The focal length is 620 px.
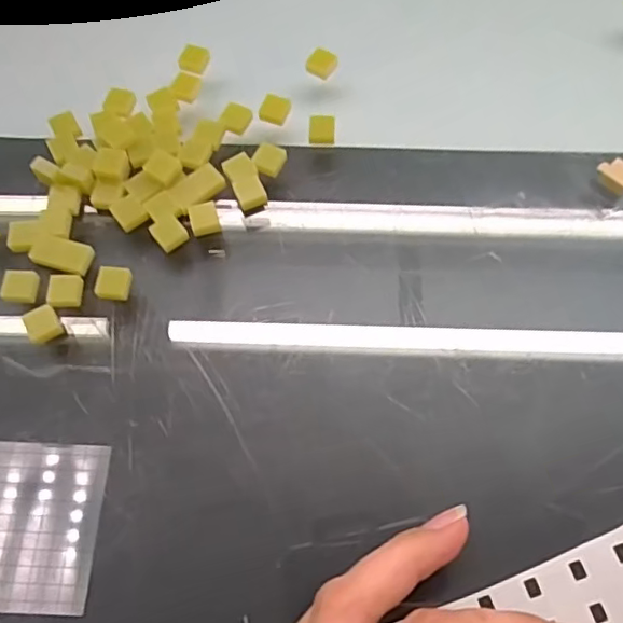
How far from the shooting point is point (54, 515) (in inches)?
94.84

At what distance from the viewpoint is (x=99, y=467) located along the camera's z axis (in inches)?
95.27

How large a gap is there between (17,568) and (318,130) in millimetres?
2571

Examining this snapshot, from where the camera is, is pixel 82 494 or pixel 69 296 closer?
pixel 69 296

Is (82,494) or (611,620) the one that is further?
(82,494)

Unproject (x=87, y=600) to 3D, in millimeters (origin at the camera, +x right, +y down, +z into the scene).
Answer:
(-824, 1066, 2300)

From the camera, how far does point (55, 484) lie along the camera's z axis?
2451mm

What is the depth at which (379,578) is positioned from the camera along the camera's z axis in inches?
6.39

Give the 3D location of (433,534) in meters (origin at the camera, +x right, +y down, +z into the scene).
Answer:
(0.034, 0.062, 0.174)

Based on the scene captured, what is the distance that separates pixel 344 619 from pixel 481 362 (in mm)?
693

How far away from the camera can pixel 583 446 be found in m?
0.78

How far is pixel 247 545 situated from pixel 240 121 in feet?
2.22

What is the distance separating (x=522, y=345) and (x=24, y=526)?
2218 millimetres

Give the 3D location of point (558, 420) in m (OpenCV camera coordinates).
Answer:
(0.317, 0.140, 0.799)

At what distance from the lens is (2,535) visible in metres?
2.45

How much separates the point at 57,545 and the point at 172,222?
2.50m

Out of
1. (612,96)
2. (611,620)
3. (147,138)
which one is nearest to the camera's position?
(611,620)

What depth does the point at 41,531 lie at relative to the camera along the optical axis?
237.6 centimetres

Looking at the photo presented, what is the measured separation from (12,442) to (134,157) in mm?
2547

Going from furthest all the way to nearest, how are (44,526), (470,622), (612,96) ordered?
(44,526) → (612,96) → (470,622)

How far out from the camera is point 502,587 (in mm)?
182

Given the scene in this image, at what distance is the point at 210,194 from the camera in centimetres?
23.6

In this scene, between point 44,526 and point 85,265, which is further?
point 44,526
